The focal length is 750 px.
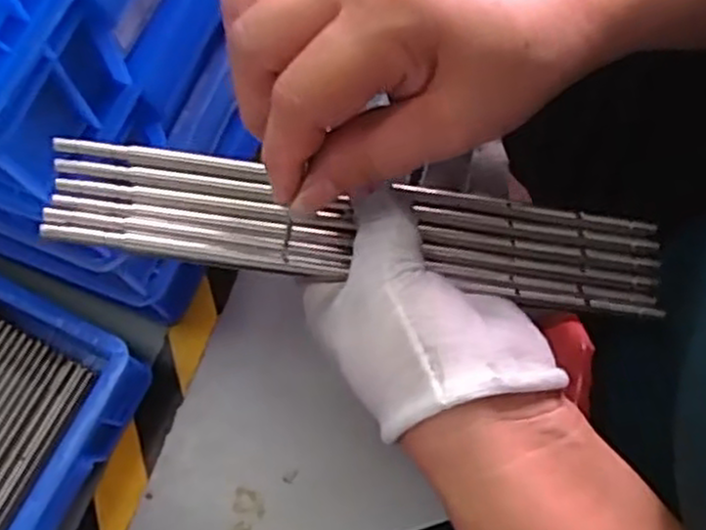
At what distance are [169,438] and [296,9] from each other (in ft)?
1.760

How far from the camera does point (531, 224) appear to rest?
32.2 cm

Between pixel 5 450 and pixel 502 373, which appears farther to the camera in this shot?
pixel 5 450

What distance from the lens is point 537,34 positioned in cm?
23.9

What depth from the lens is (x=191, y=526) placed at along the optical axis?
2.200ft

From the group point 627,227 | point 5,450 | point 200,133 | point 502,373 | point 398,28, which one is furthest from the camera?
point 5,450

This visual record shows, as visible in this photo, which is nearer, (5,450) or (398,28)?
(398,28)

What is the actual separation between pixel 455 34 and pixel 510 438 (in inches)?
5.15

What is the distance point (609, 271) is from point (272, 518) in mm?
450

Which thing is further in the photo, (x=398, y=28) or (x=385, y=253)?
(x=385, y=253)

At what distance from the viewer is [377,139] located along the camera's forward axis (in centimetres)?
24.9

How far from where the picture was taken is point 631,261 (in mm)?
331

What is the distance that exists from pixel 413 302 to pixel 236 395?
0.474 m

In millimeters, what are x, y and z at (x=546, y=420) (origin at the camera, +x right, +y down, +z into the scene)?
(66, 54, 259)

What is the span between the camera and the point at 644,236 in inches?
13.11

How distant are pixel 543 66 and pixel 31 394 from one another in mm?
562

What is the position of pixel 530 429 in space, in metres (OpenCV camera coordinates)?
(0.060, 0.056, 0.255)

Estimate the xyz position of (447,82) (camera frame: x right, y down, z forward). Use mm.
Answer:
(29, -57, 235)

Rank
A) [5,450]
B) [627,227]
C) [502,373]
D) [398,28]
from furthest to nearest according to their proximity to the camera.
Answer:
[5,450], [627,227], [502,373], [398,28]

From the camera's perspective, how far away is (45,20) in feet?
1.119

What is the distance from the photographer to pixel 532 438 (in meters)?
0.254

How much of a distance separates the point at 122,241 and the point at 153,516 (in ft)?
1.536

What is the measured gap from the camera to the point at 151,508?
67.2cm
